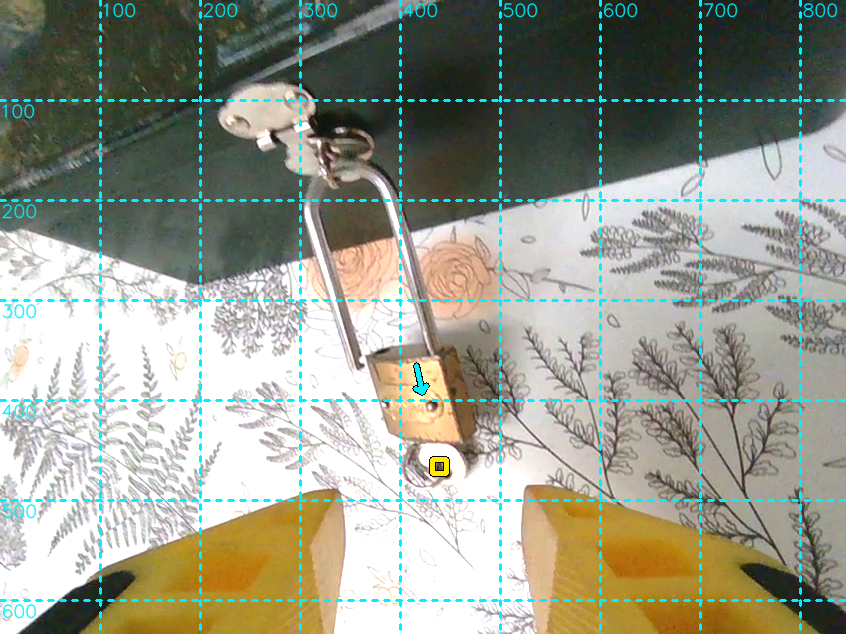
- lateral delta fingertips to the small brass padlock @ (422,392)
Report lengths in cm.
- Should be 0.2 cm left.
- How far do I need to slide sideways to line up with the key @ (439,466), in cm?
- Should be 0.3 cm right.
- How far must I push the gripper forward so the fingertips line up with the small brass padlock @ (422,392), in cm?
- 4.8 cm or so.
